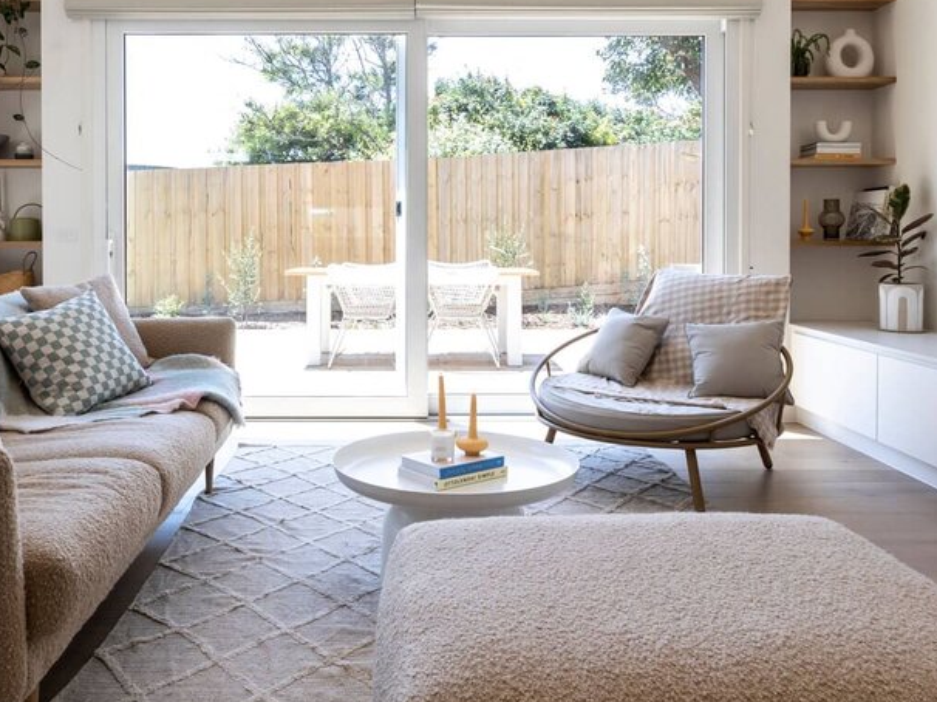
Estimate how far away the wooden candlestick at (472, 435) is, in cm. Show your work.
Edges: (469, 395), (482, 454)
Physical span: about 16.9 cm
Apparent span = sqrt((482 - 469)^2 + (454 - 395)^2) = 60 px
Focal length: about 930 px
Depth = focal length * physical span / apparent span = 930 * 16.9 / 60 = 261.9 cm
